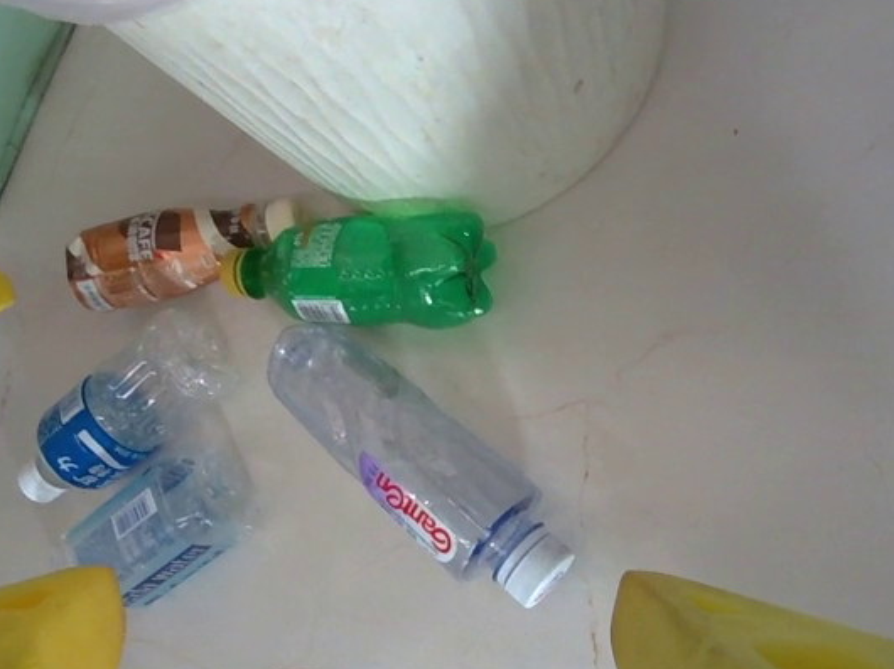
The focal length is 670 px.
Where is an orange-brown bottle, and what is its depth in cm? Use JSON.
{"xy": [150, 256], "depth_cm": 41.6}
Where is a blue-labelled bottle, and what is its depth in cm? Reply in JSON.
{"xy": [113, 420], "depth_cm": 39.7}
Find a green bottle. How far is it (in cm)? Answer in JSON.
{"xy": [365, 272], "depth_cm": 33.2}
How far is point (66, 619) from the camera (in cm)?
7.8
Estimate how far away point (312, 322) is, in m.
0.37
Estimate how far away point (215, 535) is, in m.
0.36
